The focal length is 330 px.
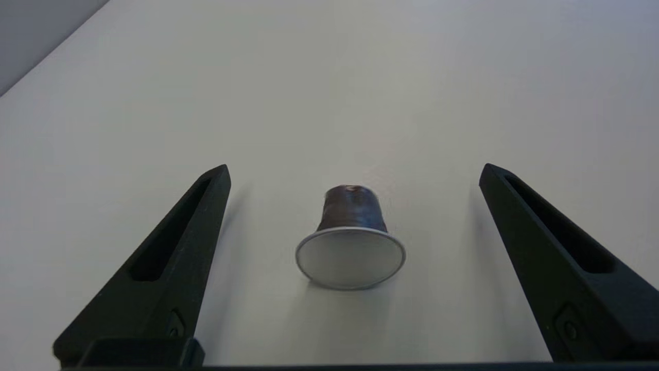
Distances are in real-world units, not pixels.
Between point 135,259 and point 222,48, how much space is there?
0.168 meters

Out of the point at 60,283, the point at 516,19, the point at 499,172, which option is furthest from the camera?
the point at 516,19

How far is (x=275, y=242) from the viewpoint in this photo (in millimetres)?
143

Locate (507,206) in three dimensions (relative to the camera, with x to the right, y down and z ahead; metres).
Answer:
(0.054, 0.005, 0.104)

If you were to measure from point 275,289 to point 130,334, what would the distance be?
7.5 centimetres

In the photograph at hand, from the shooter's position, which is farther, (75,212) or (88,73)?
(88,73)

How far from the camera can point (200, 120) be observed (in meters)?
0.178

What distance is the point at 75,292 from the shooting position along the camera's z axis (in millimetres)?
135

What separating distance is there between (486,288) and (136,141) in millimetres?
181

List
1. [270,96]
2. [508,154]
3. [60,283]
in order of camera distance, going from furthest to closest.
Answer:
[270,96]
[508,154]
[60,283]

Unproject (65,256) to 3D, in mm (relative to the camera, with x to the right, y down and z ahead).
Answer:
(-117, 29, 143)

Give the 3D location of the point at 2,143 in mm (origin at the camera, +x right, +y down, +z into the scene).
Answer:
(-175, -25, 174)

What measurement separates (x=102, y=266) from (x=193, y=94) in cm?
10.1

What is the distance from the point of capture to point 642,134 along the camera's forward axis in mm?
165

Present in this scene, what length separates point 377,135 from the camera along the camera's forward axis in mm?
170

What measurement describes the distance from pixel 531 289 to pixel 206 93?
179 millimetres

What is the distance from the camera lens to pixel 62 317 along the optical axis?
13.1 centimetres

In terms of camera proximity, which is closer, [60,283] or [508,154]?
[60,283]

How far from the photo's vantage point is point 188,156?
0.548 feet

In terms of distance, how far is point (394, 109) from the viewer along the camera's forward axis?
178mm

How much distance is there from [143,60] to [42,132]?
68mm

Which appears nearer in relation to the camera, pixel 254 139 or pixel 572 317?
pixel 572 317

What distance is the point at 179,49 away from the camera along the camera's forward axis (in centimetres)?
20.7
